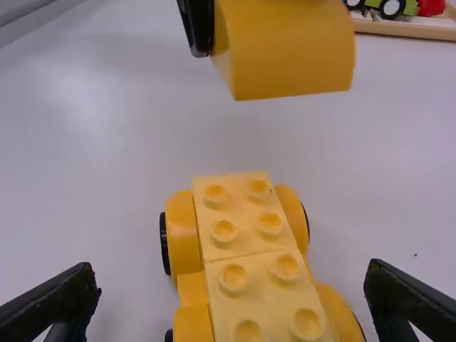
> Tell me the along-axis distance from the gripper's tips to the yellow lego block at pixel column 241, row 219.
14 mm.
